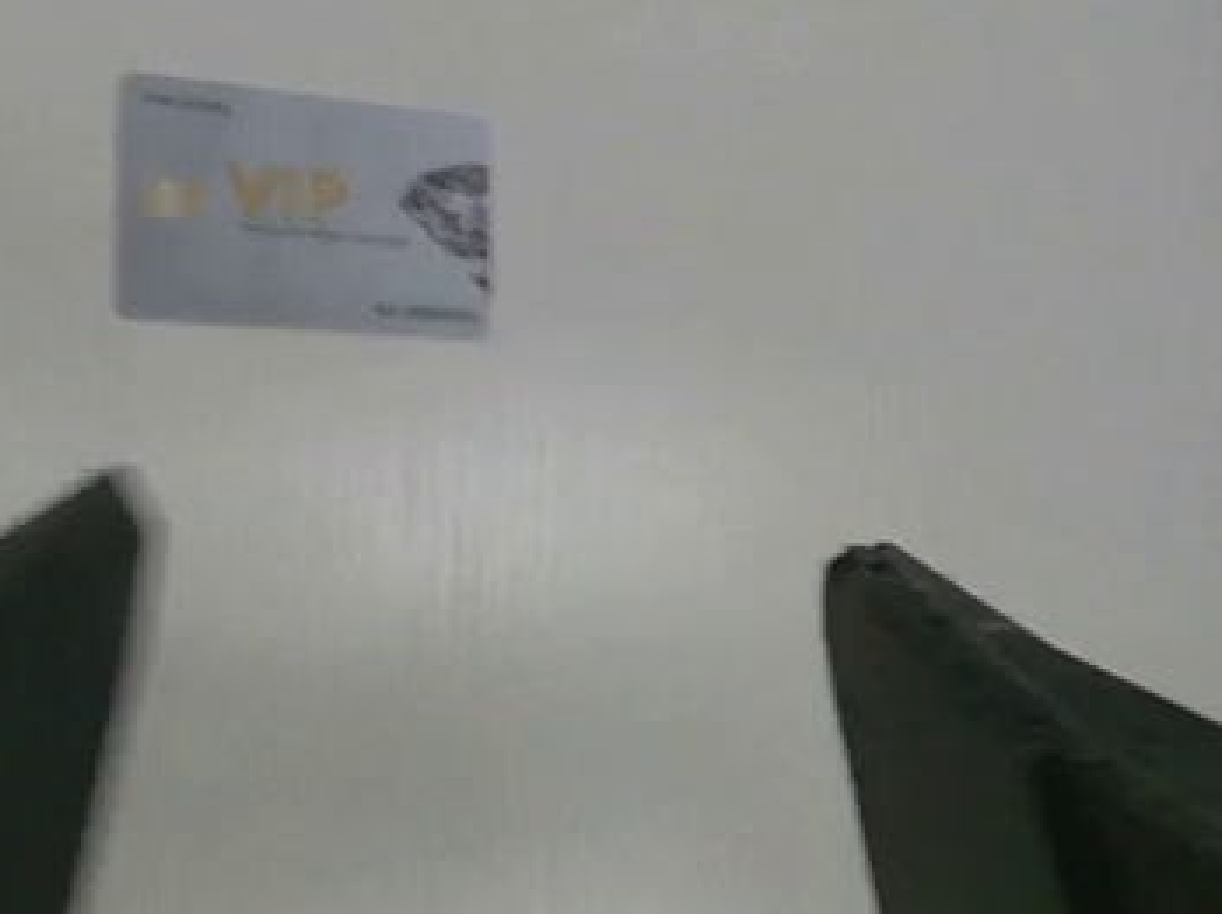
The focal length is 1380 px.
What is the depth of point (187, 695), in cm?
28.3
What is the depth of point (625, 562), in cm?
33.1
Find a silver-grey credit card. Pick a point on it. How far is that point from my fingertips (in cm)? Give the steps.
Where the fingertips would meet: at (479, 575), depth ≈ 14.9 cm
Silver-grey credit card: at (267, 208), depth ≈ 30.2 cm
Ahead = object depth − fingertip depth = 30.2 − 14.9 = 15.3 cm
Right of the fingertips ≈ -5.3 cm
Down from the fingertips ≈ -6.1 cm
Total distance = √(ahead² + right² + down²) = √(15.3² + (-5.3)² + (-6.1)²) = 17.3 cm
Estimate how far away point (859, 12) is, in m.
0.384
